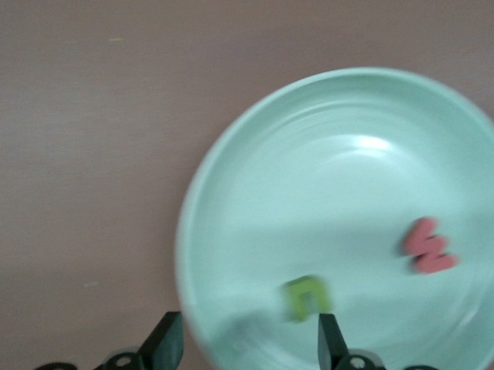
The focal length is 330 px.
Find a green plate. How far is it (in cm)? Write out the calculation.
Position in the image: (315, 185)
Edge pixels: (328, 72), (371, 350)
Size in the image = sqrt((371 - 328)^2 + (350 - 72)^2) = 281 px
Actual size ≈ 16.4 cm
Distance = focal length * actual size / size in the image = 330 * 16.4 / 281 = 19.3 cm
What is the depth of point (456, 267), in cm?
20.3
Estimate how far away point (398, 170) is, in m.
0.197
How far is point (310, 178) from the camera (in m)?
0.193
